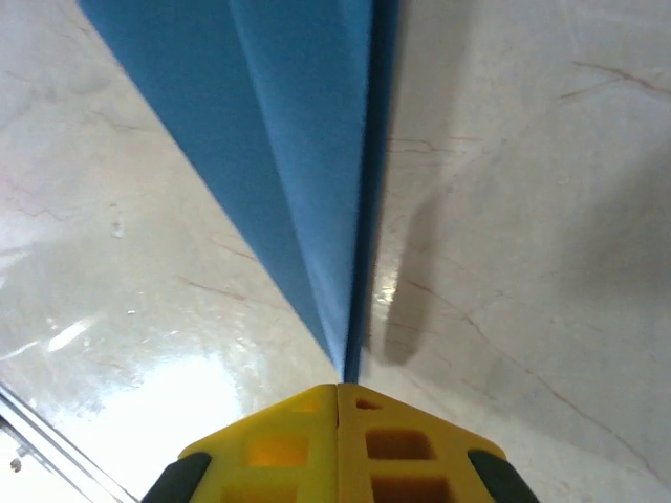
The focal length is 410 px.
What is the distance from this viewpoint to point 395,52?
7.8 centimetres

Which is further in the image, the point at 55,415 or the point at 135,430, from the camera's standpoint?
the point at 55,415

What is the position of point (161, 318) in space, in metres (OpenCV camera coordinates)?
(-0.061, 0.024, 0.149)

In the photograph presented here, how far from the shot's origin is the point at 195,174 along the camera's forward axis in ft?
0.378

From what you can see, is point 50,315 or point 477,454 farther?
point 50,315

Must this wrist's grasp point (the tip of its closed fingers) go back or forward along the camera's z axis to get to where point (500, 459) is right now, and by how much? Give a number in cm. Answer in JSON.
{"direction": "back", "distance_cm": 3.2}

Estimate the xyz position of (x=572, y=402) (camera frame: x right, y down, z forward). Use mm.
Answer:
(50, 31, 84)

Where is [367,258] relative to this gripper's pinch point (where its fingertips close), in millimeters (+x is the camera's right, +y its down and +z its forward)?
(7, -34, 4)

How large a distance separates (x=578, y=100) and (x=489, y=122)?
0.046ft

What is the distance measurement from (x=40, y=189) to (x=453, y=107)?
16.2 centimetres

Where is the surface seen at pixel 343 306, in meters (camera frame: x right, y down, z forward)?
(0.003, 0.013, 0.103)

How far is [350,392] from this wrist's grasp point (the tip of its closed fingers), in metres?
0.011

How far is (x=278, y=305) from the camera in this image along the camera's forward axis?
116mm

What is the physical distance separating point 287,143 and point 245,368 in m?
0.076

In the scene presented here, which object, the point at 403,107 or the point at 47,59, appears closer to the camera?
the point at 403,107

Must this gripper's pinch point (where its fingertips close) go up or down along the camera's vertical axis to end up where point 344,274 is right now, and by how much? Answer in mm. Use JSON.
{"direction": "up", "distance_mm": 30}

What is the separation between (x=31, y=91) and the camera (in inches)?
5.58

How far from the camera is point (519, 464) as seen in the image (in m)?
0.095

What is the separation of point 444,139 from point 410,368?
0.180ft

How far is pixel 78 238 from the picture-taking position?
0.523ft

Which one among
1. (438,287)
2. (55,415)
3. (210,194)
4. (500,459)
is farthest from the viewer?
(55,415)

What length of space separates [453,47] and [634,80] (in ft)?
0.094

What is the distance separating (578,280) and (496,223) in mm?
18

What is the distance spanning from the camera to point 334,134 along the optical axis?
8.8cm

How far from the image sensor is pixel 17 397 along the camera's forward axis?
0.872 ft

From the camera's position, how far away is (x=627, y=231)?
0.069 metres

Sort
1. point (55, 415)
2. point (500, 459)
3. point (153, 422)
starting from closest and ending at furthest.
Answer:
1. point (500, 459)
2. point (153, 422)
3. point (55, 415)
